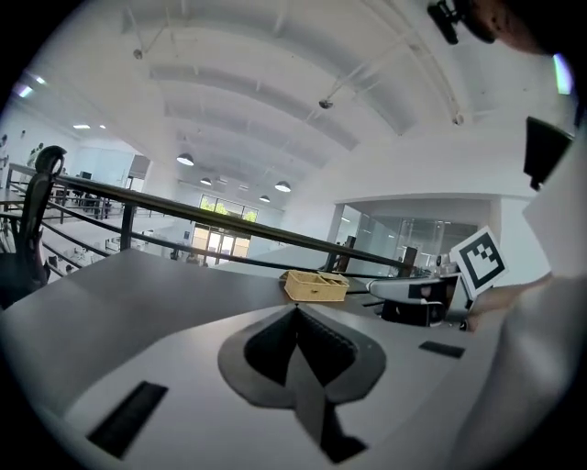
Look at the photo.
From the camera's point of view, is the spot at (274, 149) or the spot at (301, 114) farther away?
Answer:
spot at (274, 149)
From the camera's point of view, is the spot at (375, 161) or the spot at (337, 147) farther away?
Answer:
spot at (337, 147)
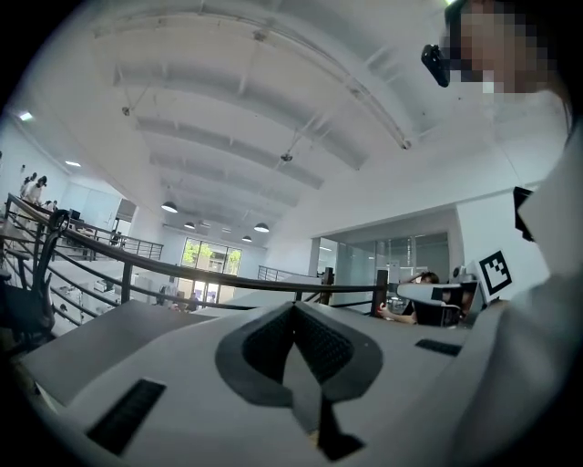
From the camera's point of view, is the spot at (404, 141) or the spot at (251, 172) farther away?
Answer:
spot at (251, 172)
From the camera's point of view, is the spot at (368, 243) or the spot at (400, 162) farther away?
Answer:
spot at (368, 243)
